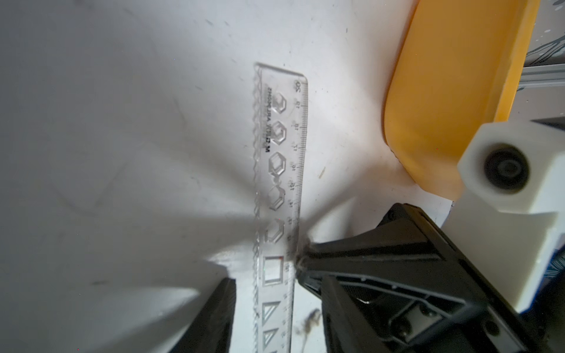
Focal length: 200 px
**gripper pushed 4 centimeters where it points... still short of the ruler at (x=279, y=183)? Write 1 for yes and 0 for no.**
0

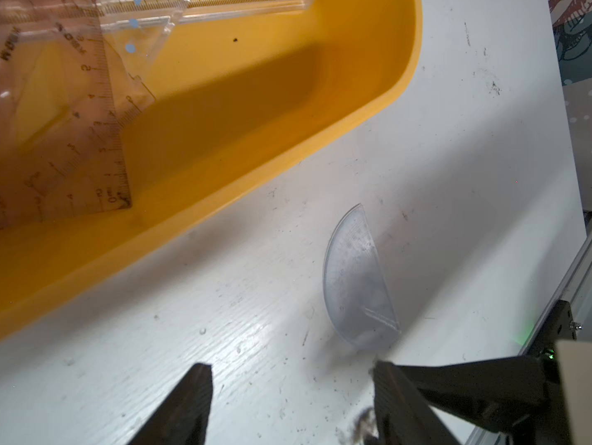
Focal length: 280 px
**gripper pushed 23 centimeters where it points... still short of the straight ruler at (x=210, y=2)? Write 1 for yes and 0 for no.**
0

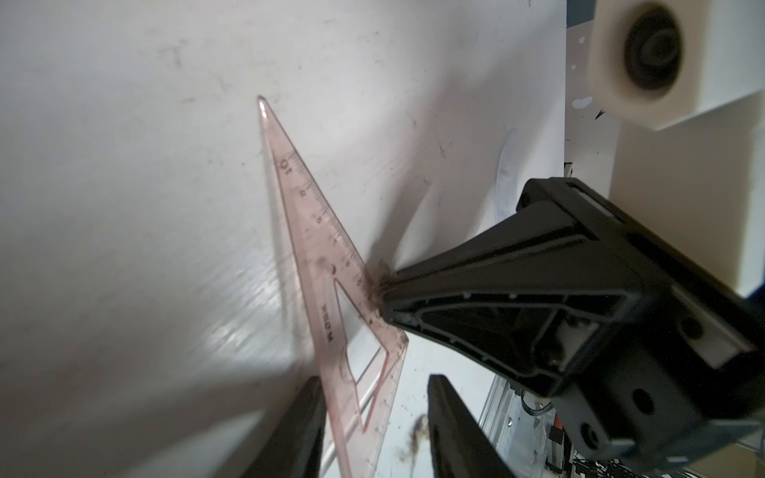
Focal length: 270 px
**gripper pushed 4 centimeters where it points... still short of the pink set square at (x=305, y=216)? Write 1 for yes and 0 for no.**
0

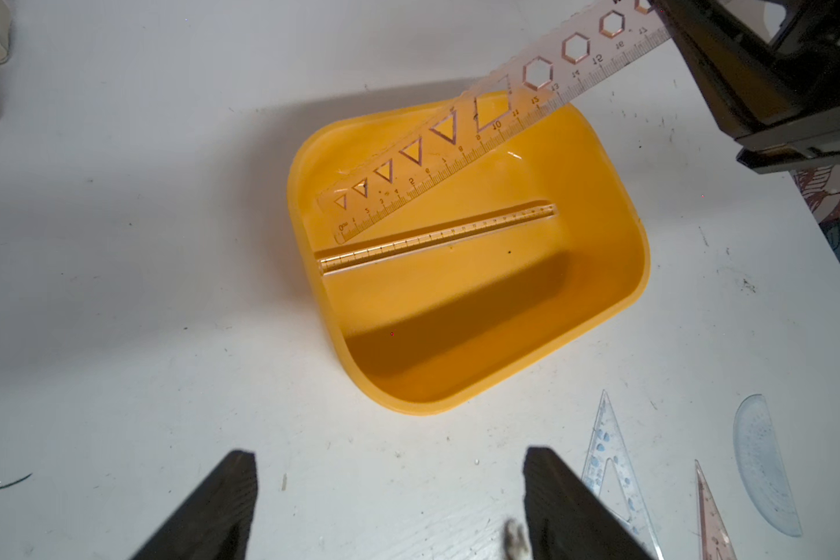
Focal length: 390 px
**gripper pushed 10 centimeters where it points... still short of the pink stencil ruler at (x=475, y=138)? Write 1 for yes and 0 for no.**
1

